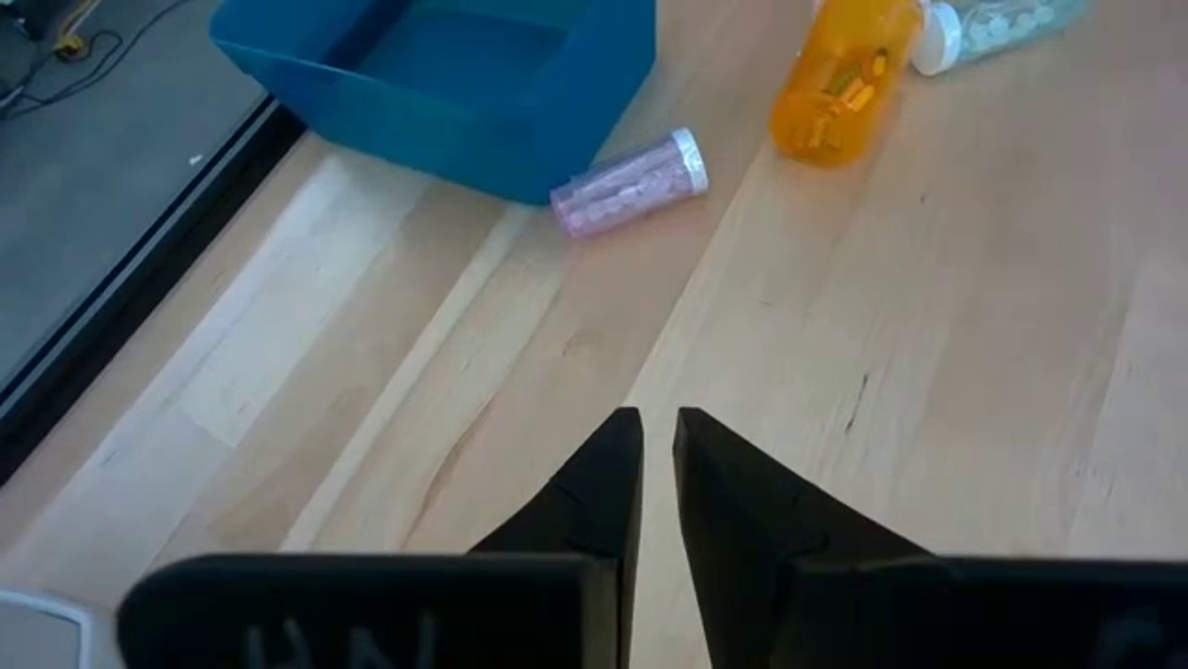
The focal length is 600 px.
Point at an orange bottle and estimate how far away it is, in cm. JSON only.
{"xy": [843, 80], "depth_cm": 23.3}
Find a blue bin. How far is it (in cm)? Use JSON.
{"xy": [522, 112], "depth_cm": 21.5}
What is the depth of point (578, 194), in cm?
24.7
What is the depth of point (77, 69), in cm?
217.4
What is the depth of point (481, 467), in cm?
22.1
